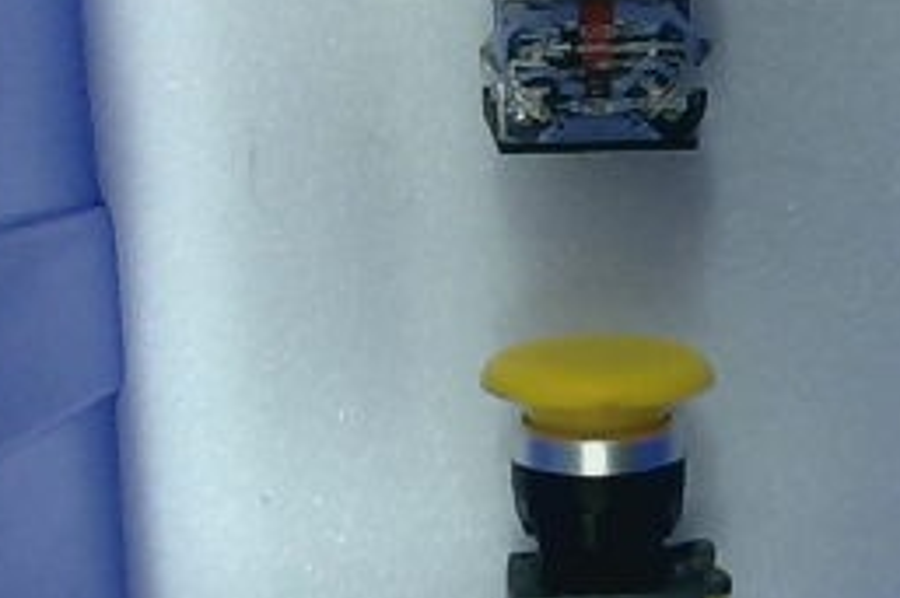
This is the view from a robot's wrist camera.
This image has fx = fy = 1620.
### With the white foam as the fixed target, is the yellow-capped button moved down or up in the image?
Up.

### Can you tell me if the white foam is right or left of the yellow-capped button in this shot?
Left.

